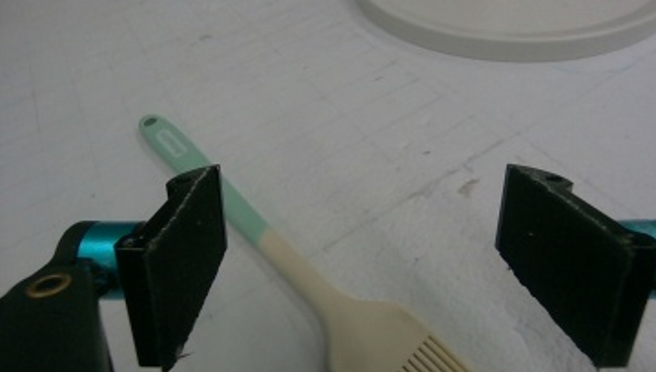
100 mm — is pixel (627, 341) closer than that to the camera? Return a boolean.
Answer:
True
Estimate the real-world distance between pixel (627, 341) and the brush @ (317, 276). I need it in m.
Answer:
0.094 m
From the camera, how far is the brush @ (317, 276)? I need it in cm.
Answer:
14.5 cm
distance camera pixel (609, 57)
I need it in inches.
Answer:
8.2 in
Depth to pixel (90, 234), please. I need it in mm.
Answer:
73 mm
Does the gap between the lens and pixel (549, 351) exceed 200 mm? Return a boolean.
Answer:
False
